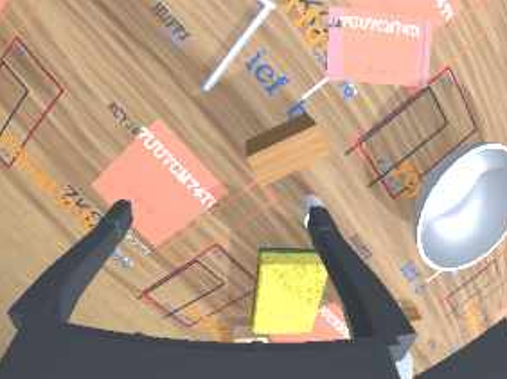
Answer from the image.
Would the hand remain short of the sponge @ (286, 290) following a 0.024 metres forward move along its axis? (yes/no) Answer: yes
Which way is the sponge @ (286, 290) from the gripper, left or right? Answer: The sponge @ (286, 290)? right.
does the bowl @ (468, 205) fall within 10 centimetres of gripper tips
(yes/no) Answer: no
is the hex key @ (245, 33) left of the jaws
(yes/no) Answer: no
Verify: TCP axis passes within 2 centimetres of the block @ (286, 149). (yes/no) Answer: no
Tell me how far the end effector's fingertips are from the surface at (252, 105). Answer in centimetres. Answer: The gap is 8.8 centimetres.
